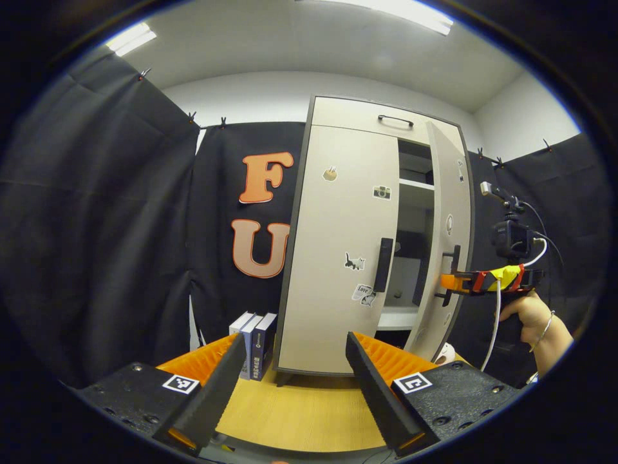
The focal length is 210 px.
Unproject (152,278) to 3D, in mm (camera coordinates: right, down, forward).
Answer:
(-693, 235, 703)

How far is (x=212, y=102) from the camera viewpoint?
1262 millimetres

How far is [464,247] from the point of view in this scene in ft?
1.445

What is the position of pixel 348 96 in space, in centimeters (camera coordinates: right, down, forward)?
(13.8, -50.4, 53.4)

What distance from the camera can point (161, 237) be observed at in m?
0.787

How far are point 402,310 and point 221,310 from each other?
940 millimetres

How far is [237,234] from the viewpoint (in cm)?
99.4

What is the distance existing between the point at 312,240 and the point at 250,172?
71.0cm

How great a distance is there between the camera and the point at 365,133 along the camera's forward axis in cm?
51.6

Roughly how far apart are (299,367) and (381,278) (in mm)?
387

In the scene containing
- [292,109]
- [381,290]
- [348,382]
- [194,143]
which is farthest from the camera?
[292,109]

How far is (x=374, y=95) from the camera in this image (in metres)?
1.420

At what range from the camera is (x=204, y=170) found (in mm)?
1015

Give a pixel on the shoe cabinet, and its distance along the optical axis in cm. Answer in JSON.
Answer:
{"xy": [337, 122], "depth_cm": 52.1}

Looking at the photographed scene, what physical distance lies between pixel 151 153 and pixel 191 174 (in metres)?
0.341

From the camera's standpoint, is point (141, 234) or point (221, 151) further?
point (221, 151)

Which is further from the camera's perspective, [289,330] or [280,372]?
[280,372]

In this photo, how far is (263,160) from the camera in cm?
100.9

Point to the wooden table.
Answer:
(299, 412)
